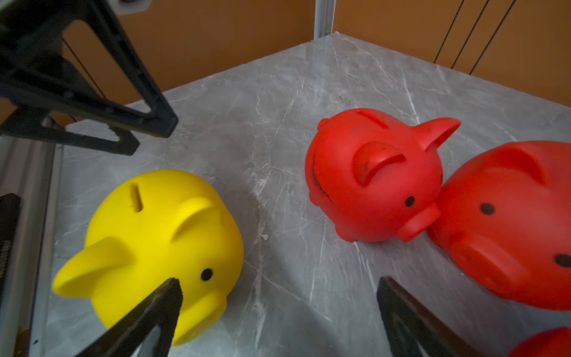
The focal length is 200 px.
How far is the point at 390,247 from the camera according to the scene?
0.198 m

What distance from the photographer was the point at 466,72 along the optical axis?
416 millimetres

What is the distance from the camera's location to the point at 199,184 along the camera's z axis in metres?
0.147

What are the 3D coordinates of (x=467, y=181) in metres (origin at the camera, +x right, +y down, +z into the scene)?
(0.141, 0.005, 0.149)

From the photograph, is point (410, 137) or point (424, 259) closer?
point (410, 137)

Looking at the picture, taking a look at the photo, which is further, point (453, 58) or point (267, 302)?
point (453, 58)

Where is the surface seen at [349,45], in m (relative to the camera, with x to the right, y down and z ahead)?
(0.186, -0.319, 0.533)

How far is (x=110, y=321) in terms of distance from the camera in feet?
0.355

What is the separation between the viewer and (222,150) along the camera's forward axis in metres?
0.304

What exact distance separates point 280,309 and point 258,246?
5.7cm

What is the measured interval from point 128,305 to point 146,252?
2.6 cm

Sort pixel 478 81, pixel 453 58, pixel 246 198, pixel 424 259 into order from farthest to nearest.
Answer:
pixel 453 58
pixel 478 81
pixel 246 198
pixel 424 259

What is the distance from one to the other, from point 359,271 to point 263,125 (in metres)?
0.242

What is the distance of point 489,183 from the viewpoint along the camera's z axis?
0.446ft

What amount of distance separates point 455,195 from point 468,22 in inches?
17.13

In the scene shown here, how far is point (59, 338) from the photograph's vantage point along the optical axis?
16.8 cm

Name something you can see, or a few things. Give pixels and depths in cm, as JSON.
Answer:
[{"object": "red banks", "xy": [374, 176], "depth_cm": 13.8}]

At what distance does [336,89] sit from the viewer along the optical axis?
39.7 cm
